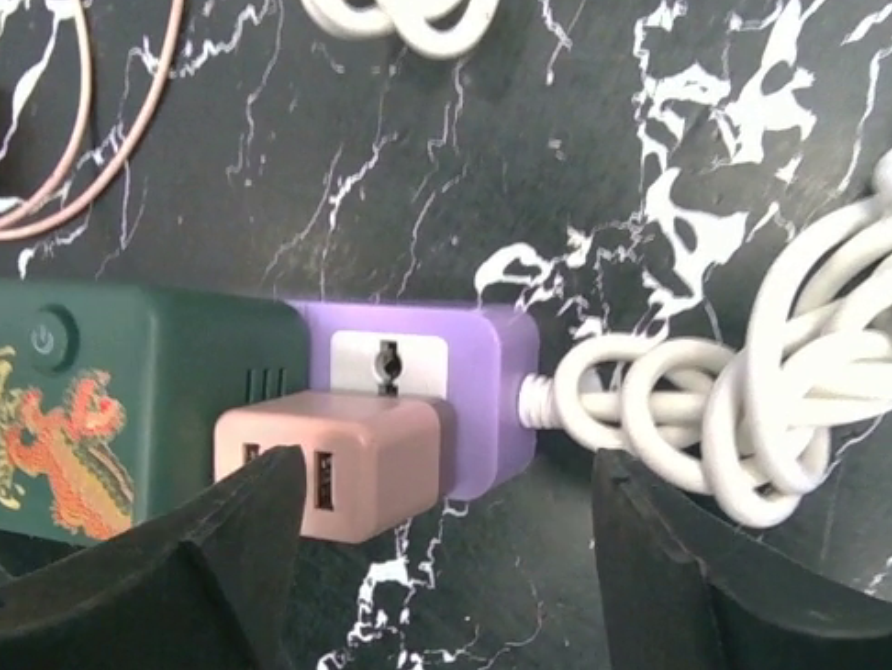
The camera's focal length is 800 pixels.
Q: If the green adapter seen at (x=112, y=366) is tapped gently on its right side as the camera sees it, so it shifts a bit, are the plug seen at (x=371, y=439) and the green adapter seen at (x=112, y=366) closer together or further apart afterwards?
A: further apart
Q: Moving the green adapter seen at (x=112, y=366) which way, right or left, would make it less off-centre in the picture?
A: right
